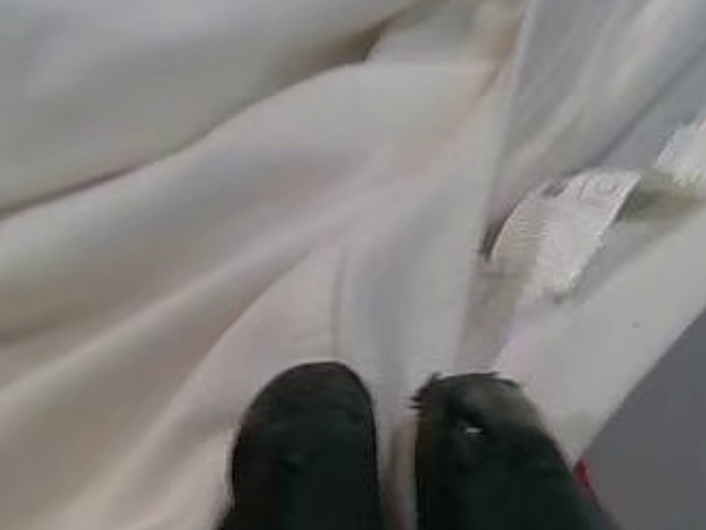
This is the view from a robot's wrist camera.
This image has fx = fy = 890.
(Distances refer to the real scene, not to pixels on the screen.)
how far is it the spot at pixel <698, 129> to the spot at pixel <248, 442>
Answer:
3.9 inches
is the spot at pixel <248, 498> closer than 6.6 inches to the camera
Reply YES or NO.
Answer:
YES
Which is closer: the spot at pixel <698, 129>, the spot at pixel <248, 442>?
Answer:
The spot at pixel <248, 442>
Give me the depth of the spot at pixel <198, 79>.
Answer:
5.6 inches
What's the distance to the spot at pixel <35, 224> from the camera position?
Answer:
5.3 inches
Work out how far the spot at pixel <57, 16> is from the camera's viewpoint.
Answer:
5.4 inches
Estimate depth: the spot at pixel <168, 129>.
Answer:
5.6 inches
